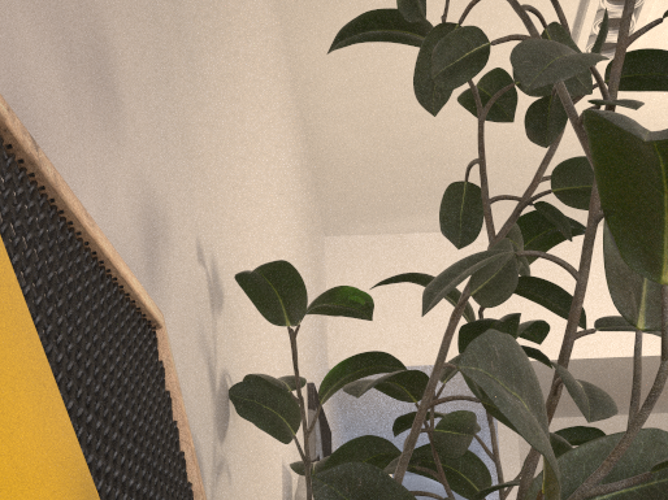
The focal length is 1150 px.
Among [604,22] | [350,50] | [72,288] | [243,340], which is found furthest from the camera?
[350,50]

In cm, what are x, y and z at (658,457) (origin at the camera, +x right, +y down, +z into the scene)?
(32, 21, 111)

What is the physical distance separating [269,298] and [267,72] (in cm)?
158

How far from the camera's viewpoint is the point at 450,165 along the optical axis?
602 centimetres

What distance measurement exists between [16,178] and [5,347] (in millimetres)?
243

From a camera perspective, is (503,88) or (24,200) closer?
(24,200)

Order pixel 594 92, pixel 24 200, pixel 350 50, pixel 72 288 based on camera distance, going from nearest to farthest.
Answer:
pixel 24 200 < pixel 72 288 < pixel 350 50 < pixel 594 92

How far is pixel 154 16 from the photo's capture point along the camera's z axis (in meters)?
2.01

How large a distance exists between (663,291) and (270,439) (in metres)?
2.55

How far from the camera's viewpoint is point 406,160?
19.5ft

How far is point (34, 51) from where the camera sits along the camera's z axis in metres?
1.31

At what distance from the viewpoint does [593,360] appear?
6702mm

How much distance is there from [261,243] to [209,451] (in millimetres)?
1249

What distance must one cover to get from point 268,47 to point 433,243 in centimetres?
310

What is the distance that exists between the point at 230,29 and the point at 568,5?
1981 millimetres

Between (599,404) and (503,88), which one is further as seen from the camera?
(503,88)

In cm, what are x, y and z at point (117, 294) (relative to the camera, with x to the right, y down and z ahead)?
(-24, 5, 130)

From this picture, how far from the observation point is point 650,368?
6945 mm

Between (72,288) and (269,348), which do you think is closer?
(72,288)

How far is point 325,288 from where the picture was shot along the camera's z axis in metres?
6.81

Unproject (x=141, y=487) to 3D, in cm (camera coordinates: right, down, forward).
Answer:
(-19, 23, 112)

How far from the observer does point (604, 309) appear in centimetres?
674

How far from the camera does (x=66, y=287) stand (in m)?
1.06
